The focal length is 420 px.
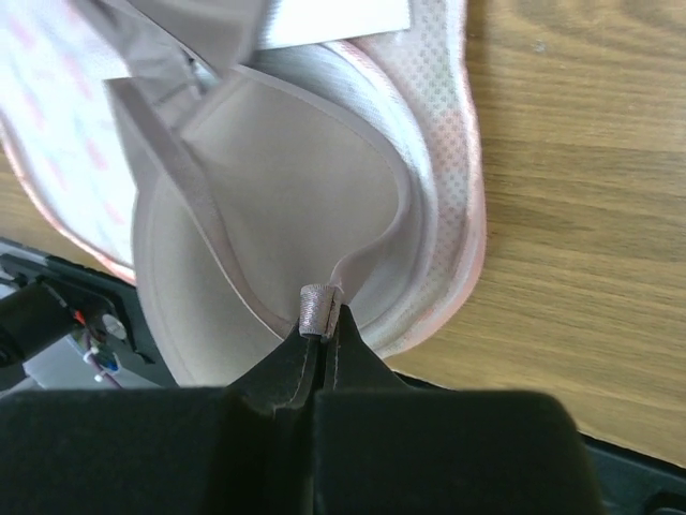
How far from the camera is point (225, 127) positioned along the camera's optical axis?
6.73 inches

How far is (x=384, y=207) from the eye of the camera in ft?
0.530

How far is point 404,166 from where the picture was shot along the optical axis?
0.510ft

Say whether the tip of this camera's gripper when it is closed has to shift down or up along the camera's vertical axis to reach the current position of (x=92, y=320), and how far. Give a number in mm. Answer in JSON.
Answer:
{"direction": "down", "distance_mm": 41}

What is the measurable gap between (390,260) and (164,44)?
14.1cm

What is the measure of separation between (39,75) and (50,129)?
38 millimetres

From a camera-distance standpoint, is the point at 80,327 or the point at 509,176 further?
the point at 80,327

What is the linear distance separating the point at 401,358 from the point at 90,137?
244mm

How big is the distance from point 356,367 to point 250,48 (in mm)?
134

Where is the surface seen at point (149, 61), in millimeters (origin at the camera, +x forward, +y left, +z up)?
(193, 91, 92)

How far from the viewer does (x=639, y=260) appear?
154 mm

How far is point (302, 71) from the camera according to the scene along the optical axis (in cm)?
16.0

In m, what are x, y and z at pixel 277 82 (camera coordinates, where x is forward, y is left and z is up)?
(0.165, 0.027, 0.070)

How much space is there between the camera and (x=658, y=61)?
0.124 meters

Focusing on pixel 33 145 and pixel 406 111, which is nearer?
pixel 406 111

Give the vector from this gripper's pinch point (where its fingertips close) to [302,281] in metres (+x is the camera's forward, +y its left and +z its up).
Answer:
(0.014, 0.011, 0.011)

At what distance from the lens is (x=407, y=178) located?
156 mm

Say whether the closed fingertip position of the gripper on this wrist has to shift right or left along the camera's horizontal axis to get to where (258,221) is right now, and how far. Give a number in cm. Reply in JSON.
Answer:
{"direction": "left", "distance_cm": 2.9}

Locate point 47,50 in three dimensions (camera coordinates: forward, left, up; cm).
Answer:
(24.9, 17.8, 12.5)

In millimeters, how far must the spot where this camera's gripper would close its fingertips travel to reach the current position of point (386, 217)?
44

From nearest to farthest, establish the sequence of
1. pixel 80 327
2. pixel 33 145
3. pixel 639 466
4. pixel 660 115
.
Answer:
1. pixel 660 115
2. pixel 639 466
3. pixel 33 145
4. pixel 80 327

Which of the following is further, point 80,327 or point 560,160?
point 80,327

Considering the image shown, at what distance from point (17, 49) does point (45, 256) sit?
0.710 ft

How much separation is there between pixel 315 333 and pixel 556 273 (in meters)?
0.114

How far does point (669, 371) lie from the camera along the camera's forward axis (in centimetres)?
17.1

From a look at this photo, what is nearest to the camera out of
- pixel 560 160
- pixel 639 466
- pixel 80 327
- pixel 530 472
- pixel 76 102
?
pixel 530 472

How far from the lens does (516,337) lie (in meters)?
0.198
